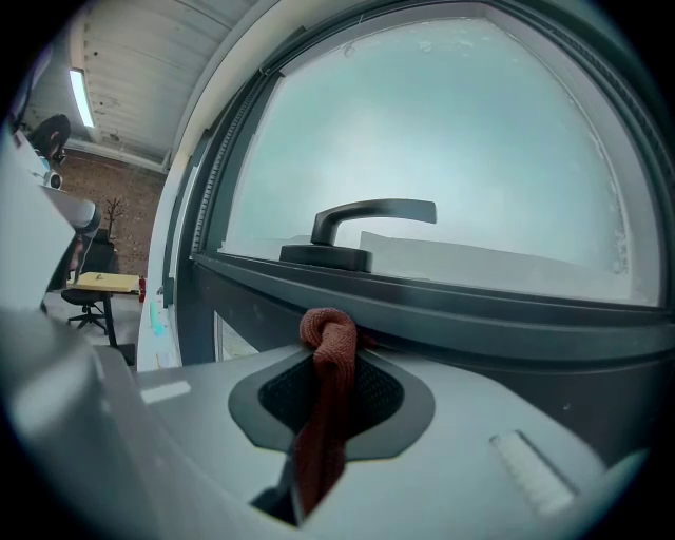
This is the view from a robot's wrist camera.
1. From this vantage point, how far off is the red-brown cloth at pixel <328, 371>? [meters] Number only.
0.079
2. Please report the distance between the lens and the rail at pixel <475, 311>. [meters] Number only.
0.071
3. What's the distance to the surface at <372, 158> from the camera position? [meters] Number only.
0.181
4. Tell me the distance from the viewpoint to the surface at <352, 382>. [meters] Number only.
0.079
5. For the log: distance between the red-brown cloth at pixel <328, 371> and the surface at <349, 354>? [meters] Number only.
0.016
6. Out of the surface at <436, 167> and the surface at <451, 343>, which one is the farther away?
surface at <436, 167>
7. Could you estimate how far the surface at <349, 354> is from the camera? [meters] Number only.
0.079
